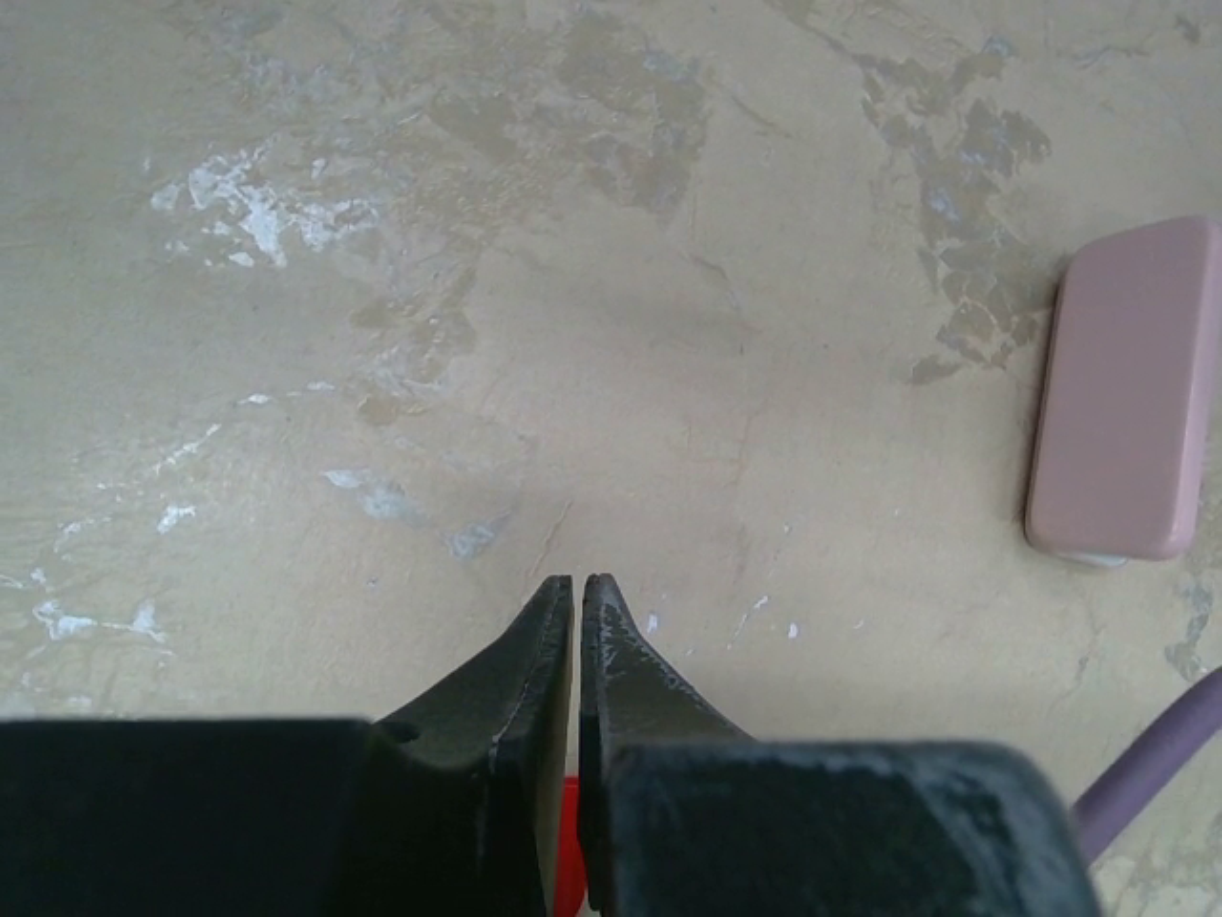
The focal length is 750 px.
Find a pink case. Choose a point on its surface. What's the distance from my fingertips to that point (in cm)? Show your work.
Where the fingertips would meet: at (579, 590), depth ≈ 14.8 cm
Pink case: at (1114, 497), depth ≈ 34.2 cm
Forward = object depth - fingertip depth = 34.2 - 14.8 = 19.4 cm
Right of the fingertips ≈ 23.7 cm
Down from the fingertips ≈ -1.0 cm
Distance = √(forward² + right² + down²) = √(19.4² + 23.7² + (-1.0)²) = 30.6 cm
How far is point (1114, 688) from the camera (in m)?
0.417
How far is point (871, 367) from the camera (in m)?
0.370
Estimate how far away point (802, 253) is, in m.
0.359
